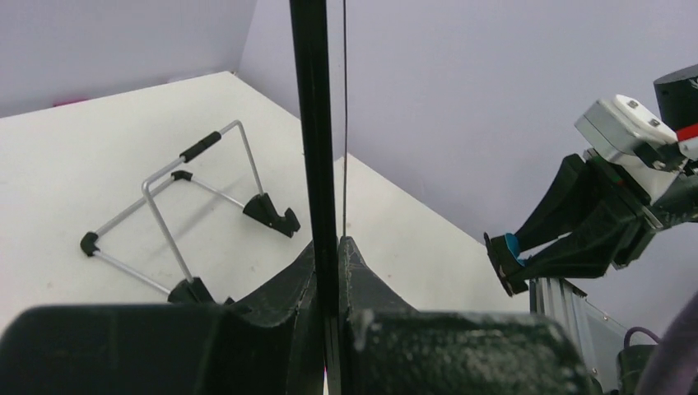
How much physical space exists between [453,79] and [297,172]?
299 mm

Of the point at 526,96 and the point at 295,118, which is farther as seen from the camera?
the point at 295,118

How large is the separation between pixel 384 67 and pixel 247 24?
0.284 metres

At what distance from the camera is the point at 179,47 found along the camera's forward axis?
1.877 ft

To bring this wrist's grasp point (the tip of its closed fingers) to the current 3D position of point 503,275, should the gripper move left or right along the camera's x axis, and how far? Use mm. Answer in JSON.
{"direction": "right", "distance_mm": 148}

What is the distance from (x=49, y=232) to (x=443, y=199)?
0.586 metres

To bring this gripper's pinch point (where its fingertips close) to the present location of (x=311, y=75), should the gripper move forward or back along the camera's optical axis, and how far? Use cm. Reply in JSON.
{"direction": "back", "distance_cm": 8.8}

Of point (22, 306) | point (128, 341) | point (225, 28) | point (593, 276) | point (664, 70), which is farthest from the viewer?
point (225, 28)

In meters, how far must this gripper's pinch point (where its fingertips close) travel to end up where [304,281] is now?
0.056

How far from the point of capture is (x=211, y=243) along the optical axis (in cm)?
40.1

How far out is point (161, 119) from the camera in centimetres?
51.4

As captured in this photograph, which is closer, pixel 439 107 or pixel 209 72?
pixel 439 107

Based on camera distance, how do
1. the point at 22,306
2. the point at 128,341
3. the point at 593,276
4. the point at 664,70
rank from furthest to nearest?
the point at 664,70 → the point at 593,276 → the point at 22,306 → the point at 128,341

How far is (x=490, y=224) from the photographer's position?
671 millimetres

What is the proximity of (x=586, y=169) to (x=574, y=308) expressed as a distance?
460 millimetres

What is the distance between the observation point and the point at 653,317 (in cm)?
63.4

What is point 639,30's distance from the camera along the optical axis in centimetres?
46.9

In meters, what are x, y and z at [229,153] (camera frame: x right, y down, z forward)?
(-0.174, -0.072, 0.526)

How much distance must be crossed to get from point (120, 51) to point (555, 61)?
0.621 meters

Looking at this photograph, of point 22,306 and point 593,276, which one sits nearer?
point 22,306

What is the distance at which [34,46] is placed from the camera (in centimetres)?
39.2

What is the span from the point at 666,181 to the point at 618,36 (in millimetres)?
346

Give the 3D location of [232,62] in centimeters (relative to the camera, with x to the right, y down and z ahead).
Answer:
(-23.2, -28.2, 71.8)

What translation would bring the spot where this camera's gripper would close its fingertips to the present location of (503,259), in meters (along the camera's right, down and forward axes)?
(0.145, 0.035, 0.168)

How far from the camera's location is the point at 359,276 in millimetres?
98

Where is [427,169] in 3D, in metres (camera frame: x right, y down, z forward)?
(0.152, -0.062, 0.672)

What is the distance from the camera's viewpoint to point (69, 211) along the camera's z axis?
0.354m
